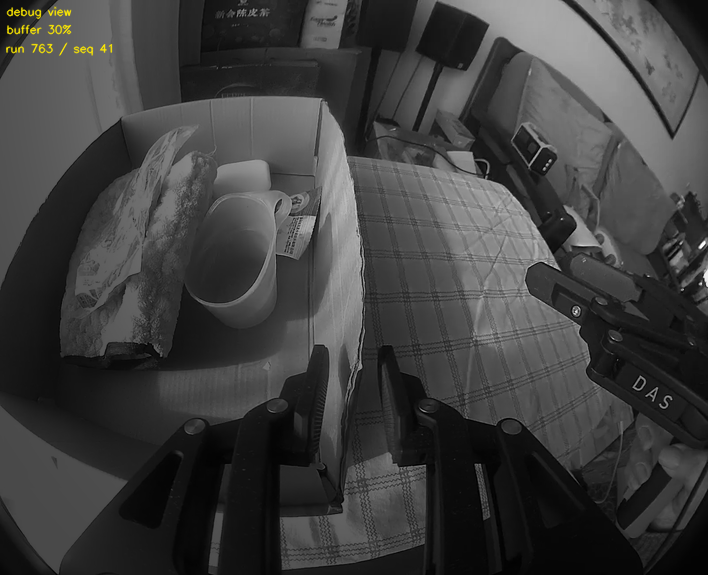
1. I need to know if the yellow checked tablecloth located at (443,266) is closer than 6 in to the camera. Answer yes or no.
No
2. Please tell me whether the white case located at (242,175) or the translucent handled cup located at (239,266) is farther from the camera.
The white case
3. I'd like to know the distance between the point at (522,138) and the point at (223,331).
Around 30.4 in
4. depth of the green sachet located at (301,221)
Around 8.5 in
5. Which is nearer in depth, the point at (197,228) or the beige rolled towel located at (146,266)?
The beige rolled towel located at (146,266)
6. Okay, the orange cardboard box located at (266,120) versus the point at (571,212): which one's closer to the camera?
The orange cardboard box located at (266,120)
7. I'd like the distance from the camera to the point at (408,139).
Around 25.8 in
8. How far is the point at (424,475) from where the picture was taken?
Around 5.8 in
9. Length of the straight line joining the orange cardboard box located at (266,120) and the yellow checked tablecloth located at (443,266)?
Around 8.9 in
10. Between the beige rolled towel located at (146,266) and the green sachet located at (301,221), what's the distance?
Around 5.0 in
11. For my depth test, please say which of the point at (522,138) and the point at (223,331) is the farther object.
The point at (522,138)
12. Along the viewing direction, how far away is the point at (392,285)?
Around 9.1 in
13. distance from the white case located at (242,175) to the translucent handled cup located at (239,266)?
Around 4.2 in
